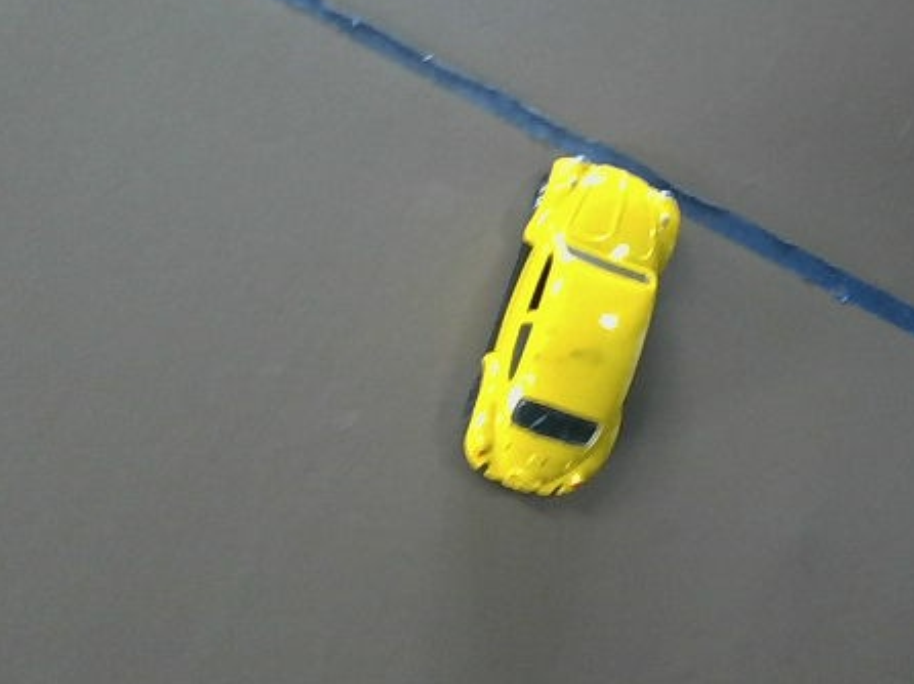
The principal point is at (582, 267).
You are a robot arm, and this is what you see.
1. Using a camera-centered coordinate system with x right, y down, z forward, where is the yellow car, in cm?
(-1.0, 3.9, 28.7)
